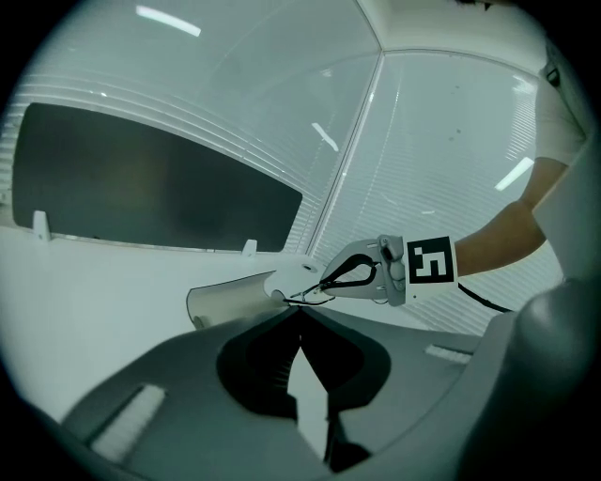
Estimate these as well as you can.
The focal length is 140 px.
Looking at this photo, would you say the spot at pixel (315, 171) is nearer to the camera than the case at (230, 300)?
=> no
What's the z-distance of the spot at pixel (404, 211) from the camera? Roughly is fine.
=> 48 centimeters
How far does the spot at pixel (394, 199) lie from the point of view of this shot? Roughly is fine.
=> 51 centimeters
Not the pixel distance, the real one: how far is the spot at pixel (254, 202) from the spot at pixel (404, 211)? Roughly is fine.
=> 54 centimeters
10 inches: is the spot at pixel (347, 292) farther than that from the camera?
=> no
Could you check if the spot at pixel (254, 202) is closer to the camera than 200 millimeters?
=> no
